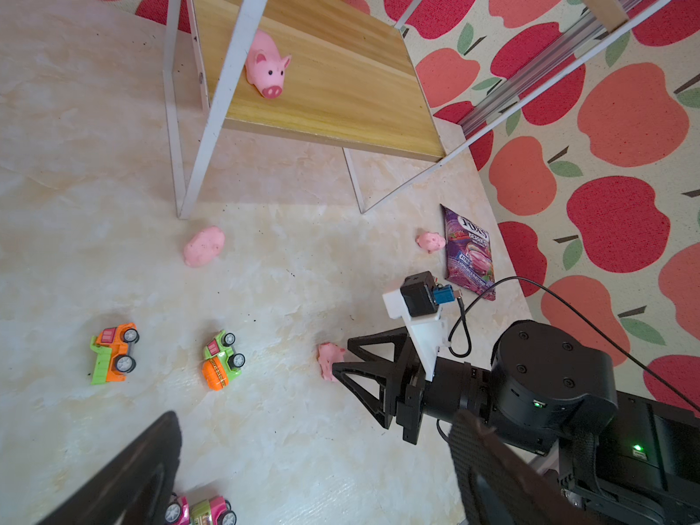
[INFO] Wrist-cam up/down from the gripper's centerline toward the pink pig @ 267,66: Up
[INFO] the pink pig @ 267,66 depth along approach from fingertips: 0.207 metres
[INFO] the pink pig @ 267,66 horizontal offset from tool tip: 0.036 metres left
